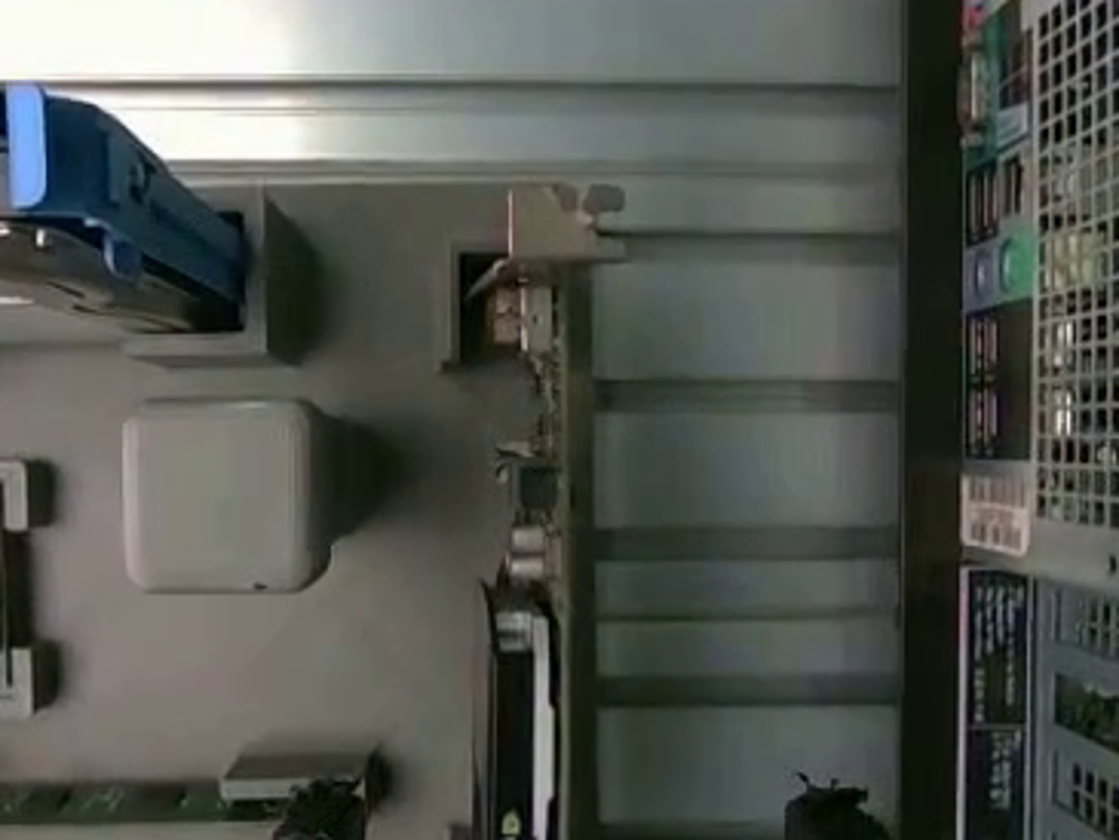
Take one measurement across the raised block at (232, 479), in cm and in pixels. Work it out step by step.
True span ≈ 2.8 cm
Edge pixels: (232, 400), (232, 593)
Apparent span = 593 − 400 = 193 px
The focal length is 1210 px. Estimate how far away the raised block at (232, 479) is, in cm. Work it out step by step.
Depth = focal length × true span ÷ apparent span = 1210 × 2.8 ÷ 193 = 17.6 cm
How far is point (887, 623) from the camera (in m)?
0.32
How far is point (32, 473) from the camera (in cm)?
30.7
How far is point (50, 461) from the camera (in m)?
0.31
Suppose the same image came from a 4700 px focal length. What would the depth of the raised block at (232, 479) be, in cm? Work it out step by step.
Depth = focal length × true span ÷ apparent span = 4700 × 2.8 ÷ 193 = 68.2 cm
